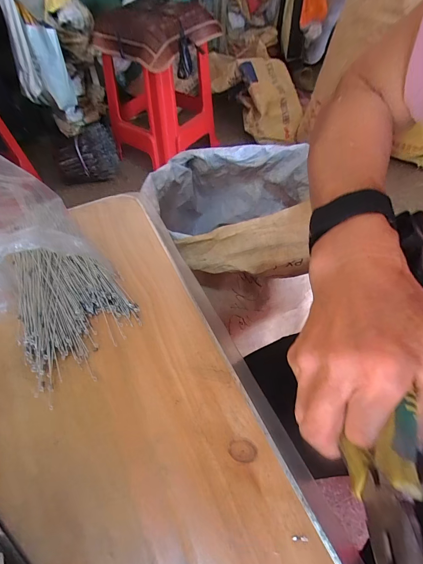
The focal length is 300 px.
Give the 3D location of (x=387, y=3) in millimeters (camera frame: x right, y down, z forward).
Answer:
(589, -908, 1263)

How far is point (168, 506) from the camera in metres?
0.179

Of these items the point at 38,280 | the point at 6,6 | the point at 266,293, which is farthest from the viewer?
the point at 6,6

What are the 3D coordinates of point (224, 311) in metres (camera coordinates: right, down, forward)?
(0.024, 0.070, 0.602)

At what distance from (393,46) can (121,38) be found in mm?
1353

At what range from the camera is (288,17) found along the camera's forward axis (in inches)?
73.29

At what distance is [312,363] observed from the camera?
0.185 meters

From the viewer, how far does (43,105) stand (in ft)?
5.291

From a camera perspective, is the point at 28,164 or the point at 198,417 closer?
the point at 198,417

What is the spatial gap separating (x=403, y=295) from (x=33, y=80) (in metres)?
1.777

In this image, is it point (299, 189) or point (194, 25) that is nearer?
point (299, 189)

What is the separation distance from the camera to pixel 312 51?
2.024 m

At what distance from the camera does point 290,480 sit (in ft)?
0.634

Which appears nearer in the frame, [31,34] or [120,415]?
[120,415]

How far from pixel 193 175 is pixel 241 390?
1.892 ft

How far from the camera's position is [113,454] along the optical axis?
200 millimetres

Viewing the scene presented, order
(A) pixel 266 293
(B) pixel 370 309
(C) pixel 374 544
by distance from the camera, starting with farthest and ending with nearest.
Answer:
(A) pixel 266 293, (B) pixel 370 309, (C) pixel 374 544

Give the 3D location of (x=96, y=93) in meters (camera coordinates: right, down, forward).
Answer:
(-0.629, -0.962, 1.777)

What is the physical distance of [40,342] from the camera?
0.246m

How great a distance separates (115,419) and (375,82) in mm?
348

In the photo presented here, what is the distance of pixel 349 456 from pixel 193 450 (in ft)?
0.351

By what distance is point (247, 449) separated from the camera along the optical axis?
20.6 centimetres

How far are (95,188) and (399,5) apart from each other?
133.2 cm
